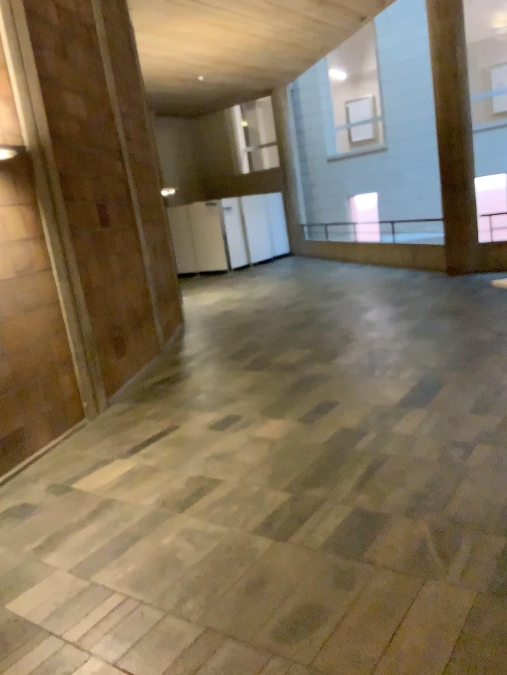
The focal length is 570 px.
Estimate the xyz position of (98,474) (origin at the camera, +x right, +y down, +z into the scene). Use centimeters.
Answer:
(-102, 91, 370)

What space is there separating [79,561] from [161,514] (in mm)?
493

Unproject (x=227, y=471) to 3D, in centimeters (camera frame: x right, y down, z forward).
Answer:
(-17, 84, 349)

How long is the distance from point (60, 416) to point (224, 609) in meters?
2.60

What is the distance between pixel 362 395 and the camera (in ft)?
14.6

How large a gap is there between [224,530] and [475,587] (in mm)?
1193

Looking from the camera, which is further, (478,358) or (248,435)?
(478,358)

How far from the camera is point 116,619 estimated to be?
231 centimetres

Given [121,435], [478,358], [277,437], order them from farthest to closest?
[478,358], [121,435], [277,437]

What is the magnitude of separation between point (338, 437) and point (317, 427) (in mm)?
256

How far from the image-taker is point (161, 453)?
12.8 ft

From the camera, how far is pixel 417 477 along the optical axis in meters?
3.08

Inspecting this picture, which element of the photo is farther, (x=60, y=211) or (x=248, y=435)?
(x=60, y=211)

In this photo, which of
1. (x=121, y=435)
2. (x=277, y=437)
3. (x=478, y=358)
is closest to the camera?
(x=277, y=437)

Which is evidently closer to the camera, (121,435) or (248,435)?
(248,435)

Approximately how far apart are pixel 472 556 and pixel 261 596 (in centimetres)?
90

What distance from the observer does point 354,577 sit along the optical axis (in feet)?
7.70

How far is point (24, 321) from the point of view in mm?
4129

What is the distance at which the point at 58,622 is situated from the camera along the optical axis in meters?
2.35

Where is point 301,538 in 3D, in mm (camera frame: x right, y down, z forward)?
(219, 954, 2680)

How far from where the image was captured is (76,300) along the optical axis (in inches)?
185

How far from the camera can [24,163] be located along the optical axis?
4.23m

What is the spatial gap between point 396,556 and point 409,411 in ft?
5.54
